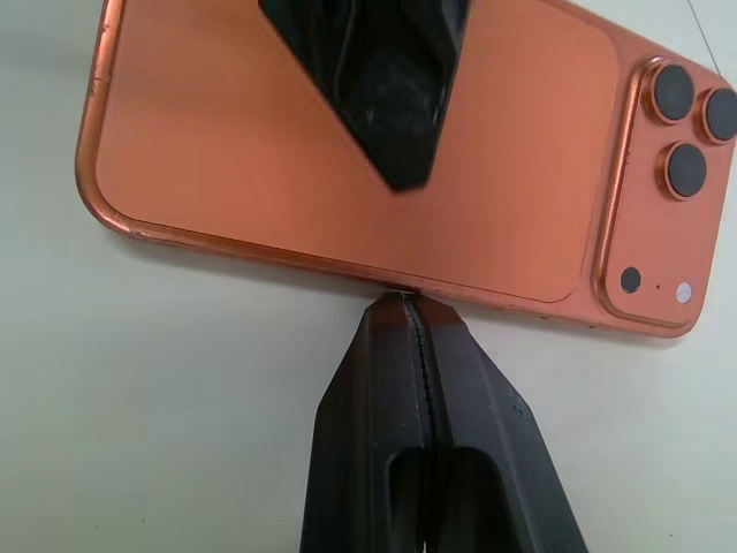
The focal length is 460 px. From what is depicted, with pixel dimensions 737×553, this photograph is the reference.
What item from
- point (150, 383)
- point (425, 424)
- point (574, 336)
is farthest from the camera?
point (574, 336)

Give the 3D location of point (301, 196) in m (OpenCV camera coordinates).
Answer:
(-0.012, -0.015, 0.087)

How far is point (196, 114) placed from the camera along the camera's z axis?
0.266ft

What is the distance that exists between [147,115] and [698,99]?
13.6cm

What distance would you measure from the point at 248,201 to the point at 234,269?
1.5 centimetres

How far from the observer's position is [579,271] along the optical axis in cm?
11.1

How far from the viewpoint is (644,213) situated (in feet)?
0.379

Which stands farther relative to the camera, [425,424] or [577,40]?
[577,40]

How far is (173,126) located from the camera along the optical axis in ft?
0.262

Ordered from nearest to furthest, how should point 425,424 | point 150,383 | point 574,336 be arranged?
point 425,424 → point 150,383 → point 574,336

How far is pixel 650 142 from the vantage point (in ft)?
0.382

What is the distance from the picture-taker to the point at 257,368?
0.288ft

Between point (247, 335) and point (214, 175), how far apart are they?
3.1 cm

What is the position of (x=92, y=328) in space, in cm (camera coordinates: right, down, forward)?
(-4.8, 0.9, 8.1)

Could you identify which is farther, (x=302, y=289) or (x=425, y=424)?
(x=302, y=289)

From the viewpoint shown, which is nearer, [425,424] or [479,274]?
[425,424]

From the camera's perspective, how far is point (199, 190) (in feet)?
0.271

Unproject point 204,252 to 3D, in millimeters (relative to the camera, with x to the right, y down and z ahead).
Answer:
(-30, -4, 87)

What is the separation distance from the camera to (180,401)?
8.3 centimetres

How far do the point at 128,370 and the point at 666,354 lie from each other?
0.135 m

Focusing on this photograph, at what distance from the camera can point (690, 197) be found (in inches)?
4.71

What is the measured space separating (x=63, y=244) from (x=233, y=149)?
35 millimetres

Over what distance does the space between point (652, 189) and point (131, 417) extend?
13.1 cm
